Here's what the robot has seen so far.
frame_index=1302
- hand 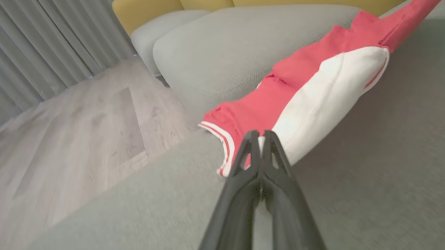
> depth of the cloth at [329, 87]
~0.13 m
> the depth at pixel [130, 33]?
~2.56 m
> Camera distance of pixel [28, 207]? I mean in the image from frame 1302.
~1.23 m
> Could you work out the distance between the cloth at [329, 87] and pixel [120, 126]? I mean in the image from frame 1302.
~1.57 m
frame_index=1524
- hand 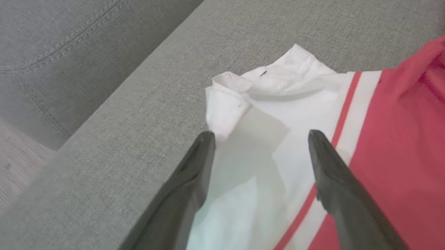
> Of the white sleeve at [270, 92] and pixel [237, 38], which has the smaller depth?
the white sleeve at [270, 92]
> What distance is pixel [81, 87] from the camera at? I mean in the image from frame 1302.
~2.92 m
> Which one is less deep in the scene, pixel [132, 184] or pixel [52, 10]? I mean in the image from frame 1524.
pixel [132, 184]
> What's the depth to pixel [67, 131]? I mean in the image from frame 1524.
~0.31 m
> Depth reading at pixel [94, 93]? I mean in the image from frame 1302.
~2.46 m
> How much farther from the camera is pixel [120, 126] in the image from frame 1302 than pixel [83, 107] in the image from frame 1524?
1.25 m
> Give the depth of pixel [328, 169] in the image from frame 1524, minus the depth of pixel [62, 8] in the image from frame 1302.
-2.84 m
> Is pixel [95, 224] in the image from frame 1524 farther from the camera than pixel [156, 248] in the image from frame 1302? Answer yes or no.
no
